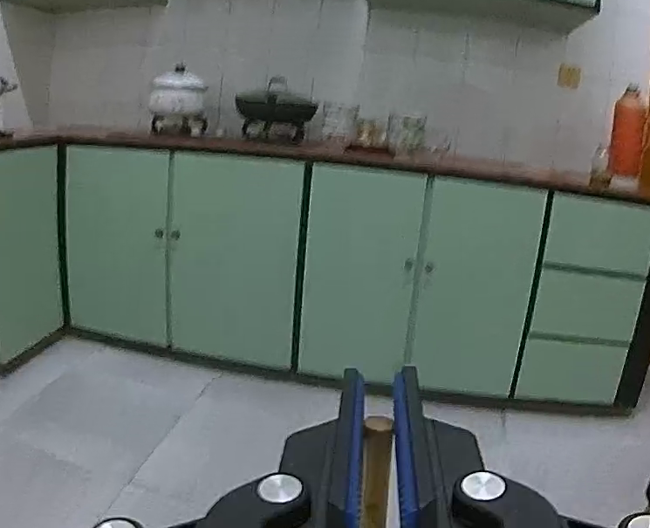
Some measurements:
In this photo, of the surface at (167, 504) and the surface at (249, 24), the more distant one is the surface at (249, 24).
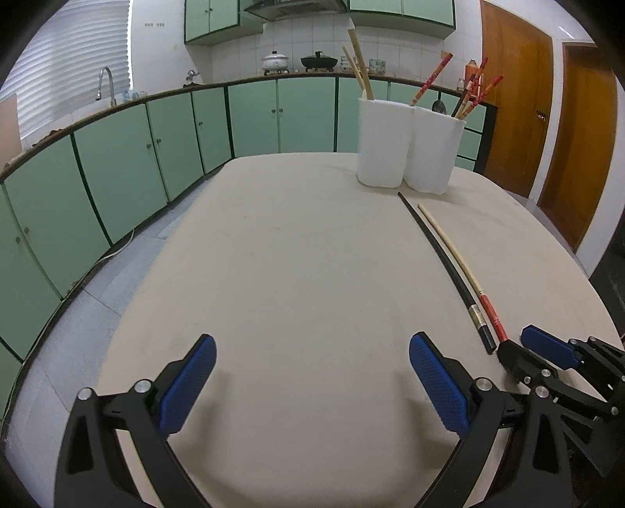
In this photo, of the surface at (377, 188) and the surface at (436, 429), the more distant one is the surface at (377, 188).
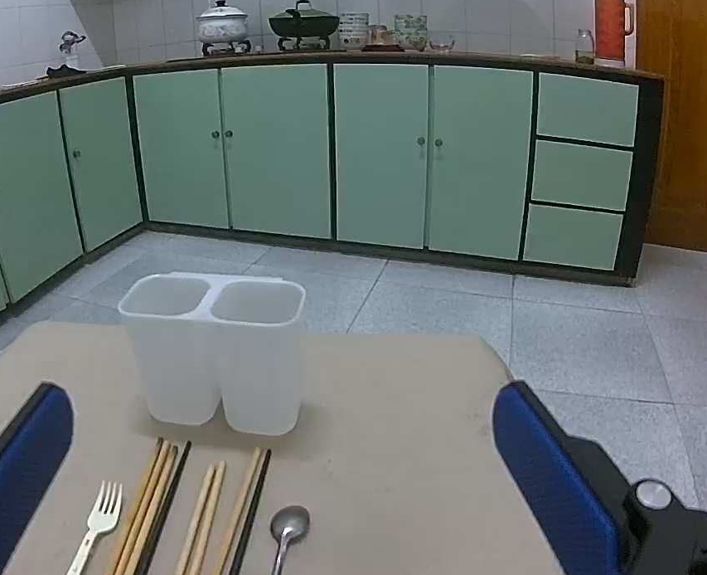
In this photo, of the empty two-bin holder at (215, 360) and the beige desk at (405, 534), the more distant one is the empty two-bin holder.
